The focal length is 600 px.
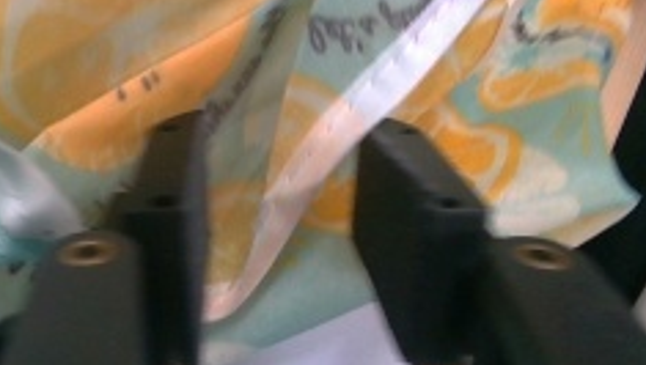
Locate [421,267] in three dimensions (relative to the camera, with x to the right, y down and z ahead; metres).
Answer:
(0.013, 0.011, 0.081)

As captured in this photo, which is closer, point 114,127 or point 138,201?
point 138,201

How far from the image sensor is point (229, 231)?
114 millimetres

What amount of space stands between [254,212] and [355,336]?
0.130 feet

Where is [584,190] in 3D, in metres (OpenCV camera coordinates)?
(0.073, 0.002, 0.180)

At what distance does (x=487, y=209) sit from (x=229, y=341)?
56 mm

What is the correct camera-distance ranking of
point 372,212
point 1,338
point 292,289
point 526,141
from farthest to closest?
1. point 526,141
2. point 292,289
3. point 372,212
4. point 1,338

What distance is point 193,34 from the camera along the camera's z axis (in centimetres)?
11.5

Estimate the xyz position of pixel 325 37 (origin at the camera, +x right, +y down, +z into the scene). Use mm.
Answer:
(0, -30, 125)

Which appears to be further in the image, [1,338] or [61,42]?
[61,42]

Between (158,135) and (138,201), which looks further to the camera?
(158,135)

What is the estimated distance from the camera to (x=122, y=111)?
10.3cm

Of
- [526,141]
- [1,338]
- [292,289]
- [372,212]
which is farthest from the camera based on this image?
[526,141]

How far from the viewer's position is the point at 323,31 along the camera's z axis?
0.125 m

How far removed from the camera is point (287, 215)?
0.116m

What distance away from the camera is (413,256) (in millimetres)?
82

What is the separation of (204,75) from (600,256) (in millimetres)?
233

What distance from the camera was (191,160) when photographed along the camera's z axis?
0.093 meters

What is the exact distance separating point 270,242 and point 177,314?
3.6 centimetres

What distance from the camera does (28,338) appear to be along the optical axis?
57 millimetres

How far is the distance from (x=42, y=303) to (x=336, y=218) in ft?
0.250

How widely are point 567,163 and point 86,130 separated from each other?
0.137 meters

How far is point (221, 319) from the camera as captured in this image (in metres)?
0.112
